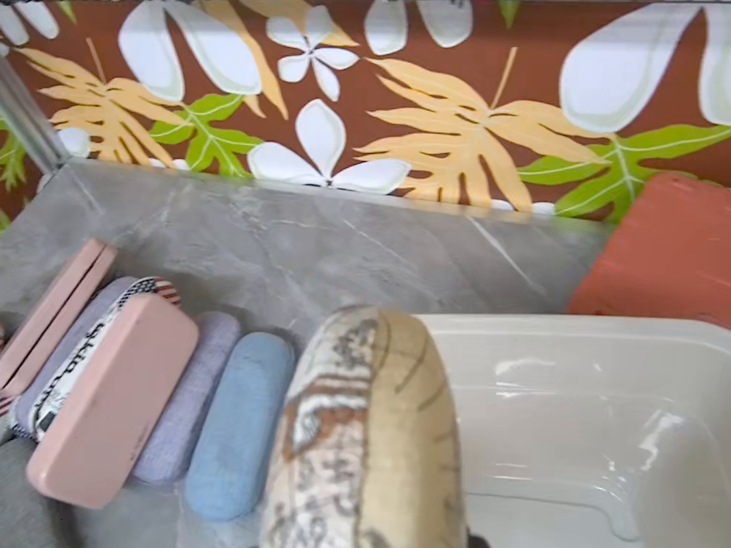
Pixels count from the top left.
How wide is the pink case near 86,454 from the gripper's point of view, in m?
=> The pink case near 86,454 is approximately 0.072 metres in width.
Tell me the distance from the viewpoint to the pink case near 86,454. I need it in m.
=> The distance between the lens and the pink case near 86,454 is 0.386 metres.
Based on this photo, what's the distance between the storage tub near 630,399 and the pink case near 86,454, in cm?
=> The estimated distance from the pink case near 86,454 to the storage tub near 630,399 is 38.5 centimetres.
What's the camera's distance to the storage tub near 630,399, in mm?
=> From the viewpoint of this photo, the storage tub near 630,399 is 291 millimetres away.
